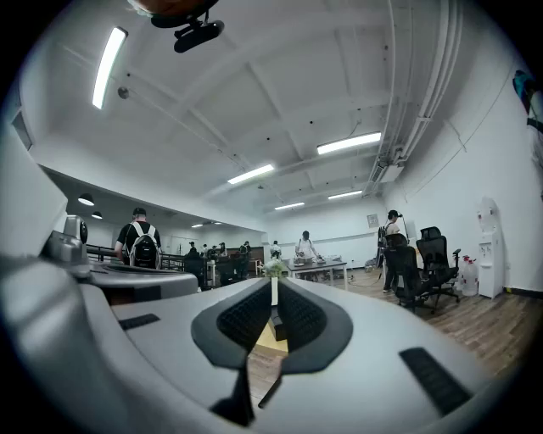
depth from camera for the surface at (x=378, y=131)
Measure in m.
1.58 metres.
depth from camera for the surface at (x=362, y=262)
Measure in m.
4.45 metres.
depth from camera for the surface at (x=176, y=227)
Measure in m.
4.59 metres.
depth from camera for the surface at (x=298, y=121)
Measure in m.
2.36 metres.
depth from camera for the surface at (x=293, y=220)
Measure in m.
5.90 metres.
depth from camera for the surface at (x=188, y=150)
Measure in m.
2.71 metres.
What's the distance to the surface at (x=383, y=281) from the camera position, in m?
I'd estimate 2.54 metres.
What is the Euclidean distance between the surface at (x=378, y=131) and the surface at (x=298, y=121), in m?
It comes to 1.59 metres.
